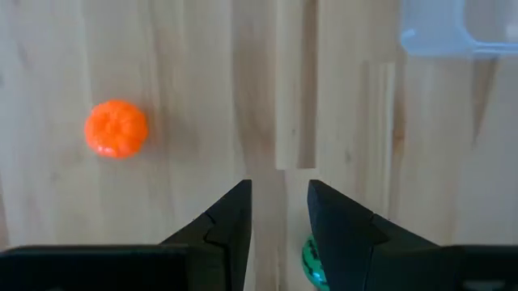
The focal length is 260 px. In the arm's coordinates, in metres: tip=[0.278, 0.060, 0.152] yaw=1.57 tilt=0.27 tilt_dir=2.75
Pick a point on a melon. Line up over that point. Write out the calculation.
Melon: at (312, 263)
Spot straight below the gripper: (255, 150)
Error right in the picture ≈ 0.054 m
Error up in the picture ≈ -0.110 m
Picture right, in the arm's axes = (cos(yaw), sin(yaw)) = (cos(1.57), sin(1.57)) = (0.001, 1.000)
Picture up, in the arm's axes = (-sin(yaw), cos(yaw)) = (-1.000, 0.001)
Move = error right × picture right + error up × picture up = 0.054 × (0.001, 1.000) + (-0.110) × (-1.000, 0.001) = (0.110, 0.054) m
New position = tip + move = (0.278, 0.060) + (0.110, 0.054) = (0.388, 0.114) m
Distance to move = √(0.110² + 0.054²) = 0.123 m
Lined up already (within 0.02 m)? 0.123 ≥ 0.02, so no
